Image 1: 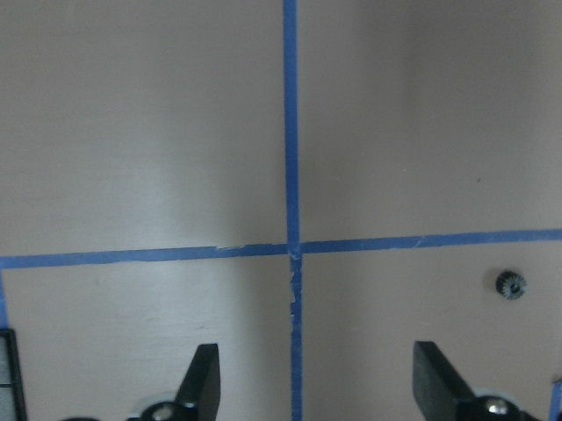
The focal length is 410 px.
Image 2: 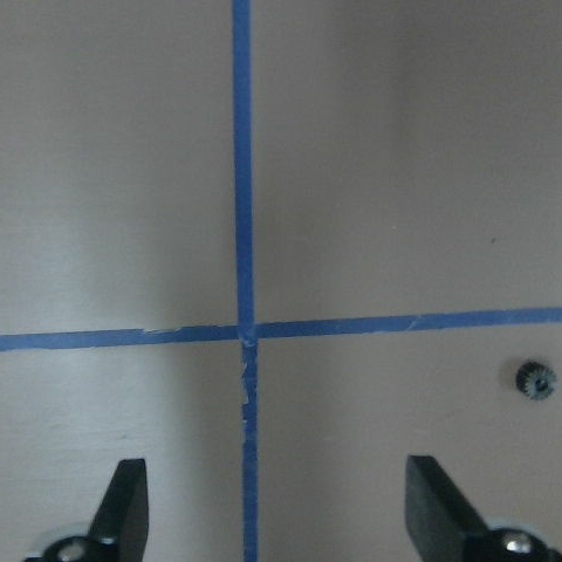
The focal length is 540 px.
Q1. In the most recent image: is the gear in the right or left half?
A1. right

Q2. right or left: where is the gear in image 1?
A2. right

